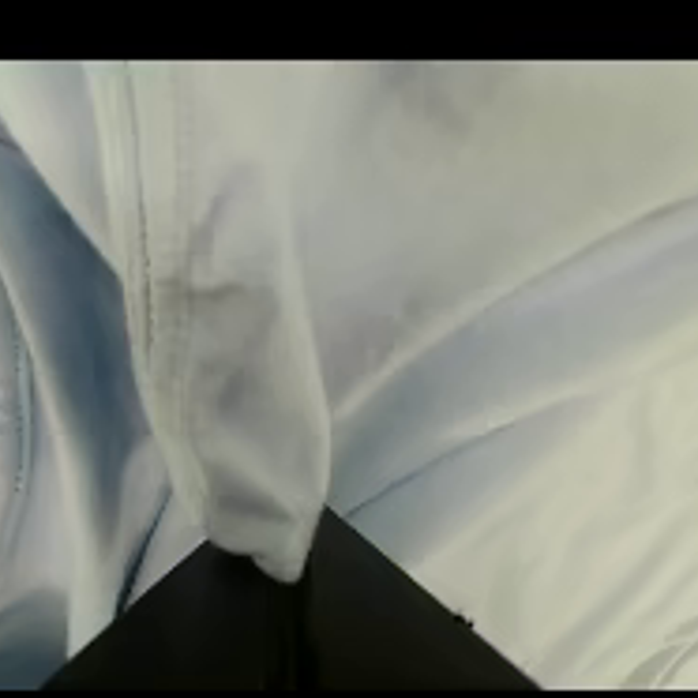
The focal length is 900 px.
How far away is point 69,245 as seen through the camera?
0.147 m

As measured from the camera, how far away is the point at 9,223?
0.140m

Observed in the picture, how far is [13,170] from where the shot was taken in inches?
5.43

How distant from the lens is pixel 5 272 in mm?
144

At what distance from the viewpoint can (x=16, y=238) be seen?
5.59 inches
